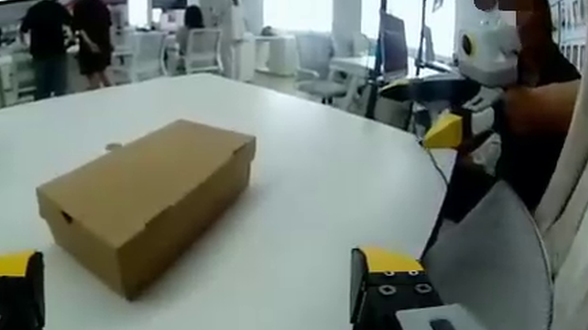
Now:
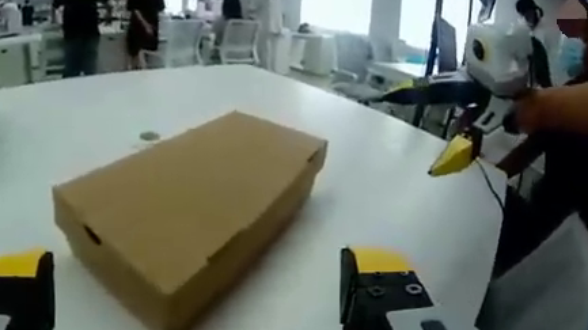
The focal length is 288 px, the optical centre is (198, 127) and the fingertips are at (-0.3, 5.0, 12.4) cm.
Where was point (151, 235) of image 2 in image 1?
[107, 212]
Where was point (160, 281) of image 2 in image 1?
[112, 239]
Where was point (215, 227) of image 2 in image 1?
[153, 202]
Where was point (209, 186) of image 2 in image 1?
[152, 176]
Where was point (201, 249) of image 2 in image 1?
[142, 217]
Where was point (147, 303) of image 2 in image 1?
[106, 264]
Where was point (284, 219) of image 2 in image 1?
[221, 200]
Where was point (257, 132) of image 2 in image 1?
[196, 134]
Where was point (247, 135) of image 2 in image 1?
[188, 136]
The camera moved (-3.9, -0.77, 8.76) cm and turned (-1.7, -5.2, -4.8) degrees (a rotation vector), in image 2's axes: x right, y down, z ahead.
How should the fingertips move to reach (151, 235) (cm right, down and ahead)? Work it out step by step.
In image 1: (107, 212)
Lens distortion: small
Without the rotation = (107, 212) rotated by (1.7, 5.2, 4.8) degrees = (129, 194)
Parallax in y = 194 − 235 = -41 px
Pixels from centre = 194 − 127 = 67 px
Depth = (focal length × move down − pixels from centre × move ahead) ÷ parallax = (288 × (-0.77) − 67 × 8.76) ÷ (-41) = (-221.76 − 586.92) ÷ (-41) = -808.68 ÷ (-41) = 19.7 cm
Right of the camera ≈ -3.4 cm
Down from the camera ≈ 7.9 cm
Offset = (right, down, depth) − fingertips = (-3.4, 7.9, 19.7) − (-0.3, 5.0, 12.4) = (-3.1, 2.9, 7.3) cm
Between the fingers? no
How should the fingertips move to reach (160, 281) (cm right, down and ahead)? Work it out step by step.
In image 1: (112, 239)
Lens distortion: too large to triangulate
Estimated depth ≈ 15.9 cm
Right of the camera ≈ -2.3 cm
Down from the camera ≈ 9.6 cm
Offset = (right, down, depth) − fingertips = (-2.3, 9.6, 15.9) − (-0.3, 5.0, 12.4) = (-2.0, 4.6, 3.5) cm
Between the fingers? no
